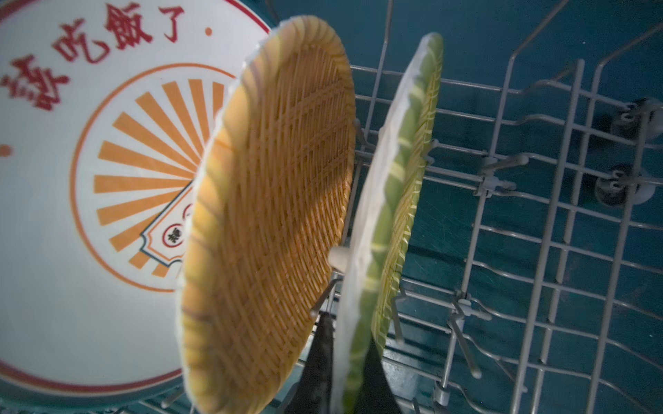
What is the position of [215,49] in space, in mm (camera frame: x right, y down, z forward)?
(-64, -70, 125)

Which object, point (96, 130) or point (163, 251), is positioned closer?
point (96, 130)

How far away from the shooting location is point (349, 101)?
15.5 cm

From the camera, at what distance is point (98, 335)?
0.10 meters

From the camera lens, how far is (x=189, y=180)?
0.429 feet

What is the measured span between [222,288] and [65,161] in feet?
0.27

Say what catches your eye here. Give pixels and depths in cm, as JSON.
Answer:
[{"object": "yellow-green woven plate", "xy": [391, 187], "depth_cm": 6.2}, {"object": "white sunburst plate", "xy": [90, 180], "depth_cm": 9.6}]

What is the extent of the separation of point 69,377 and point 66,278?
0.116 ft

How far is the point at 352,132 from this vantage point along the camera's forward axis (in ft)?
0.58

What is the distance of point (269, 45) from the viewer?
6.6 cm

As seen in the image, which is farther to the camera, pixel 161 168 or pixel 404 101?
pixel 161 168

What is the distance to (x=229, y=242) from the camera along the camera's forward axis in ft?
0.21

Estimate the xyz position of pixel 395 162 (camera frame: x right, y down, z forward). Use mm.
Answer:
(17, -7, 63)

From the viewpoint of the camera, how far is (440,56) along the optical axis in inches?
3.11

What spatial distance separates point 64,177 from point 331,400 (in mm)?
119

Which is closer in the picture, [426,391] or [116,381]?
[116,381]

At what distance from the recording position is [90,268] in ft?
0.33

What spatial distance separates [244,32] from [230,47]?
12 millimetres
